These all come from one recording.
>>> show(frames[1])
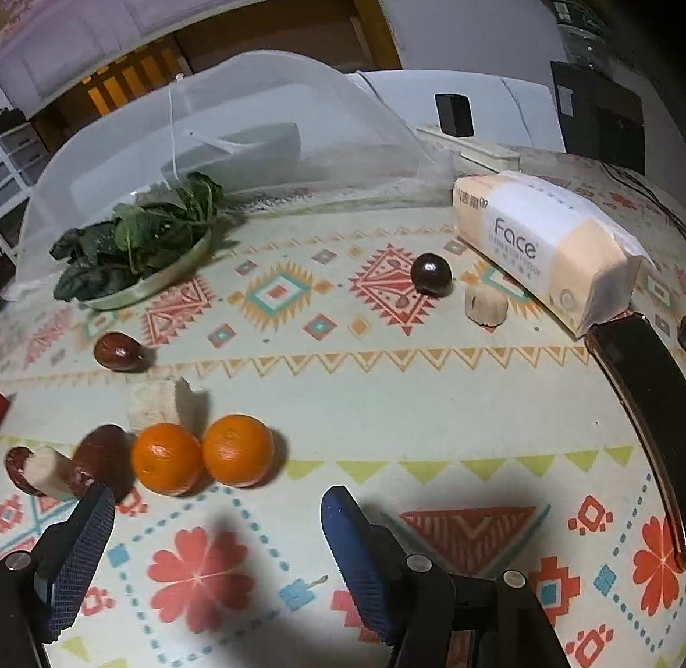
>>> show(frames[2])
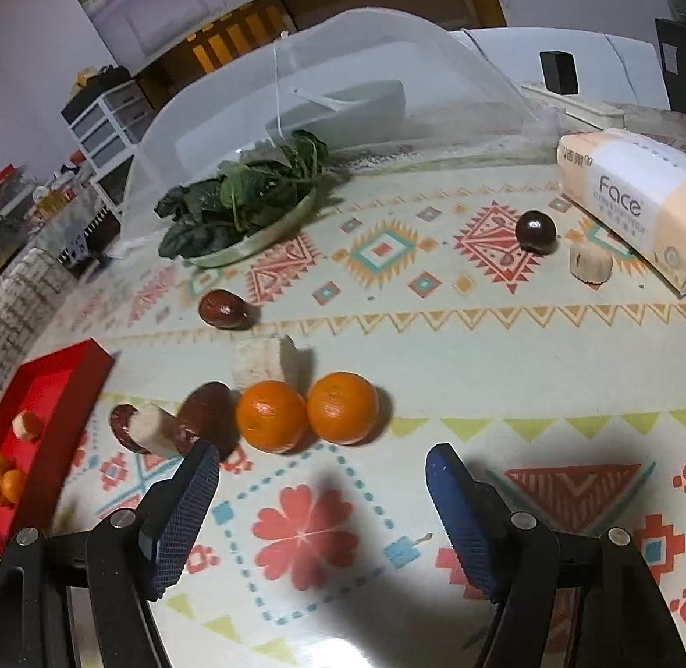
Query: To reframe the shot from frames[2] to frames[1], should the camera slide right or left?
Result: right
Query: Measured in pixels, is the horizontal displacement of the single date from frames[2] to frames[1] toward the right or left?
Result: left
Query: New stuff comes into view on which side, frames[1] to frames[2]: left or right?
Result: left
